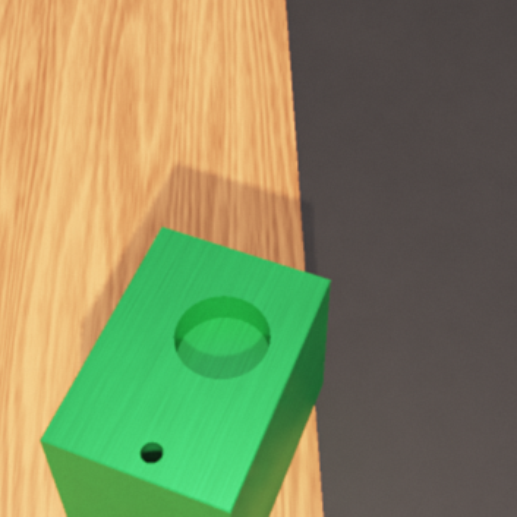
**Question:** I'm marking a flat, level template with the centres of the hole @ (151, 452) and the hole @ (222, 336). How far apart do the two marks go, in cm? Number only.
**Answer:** 5.0

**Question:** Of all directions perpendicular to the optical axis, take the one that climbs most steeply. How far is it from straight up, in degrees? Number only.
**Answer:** 54

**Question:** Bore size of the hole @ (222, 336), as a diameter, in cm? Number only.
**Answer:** 3.5

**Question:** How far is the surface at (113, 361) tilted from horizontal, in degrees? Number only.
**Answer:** 0

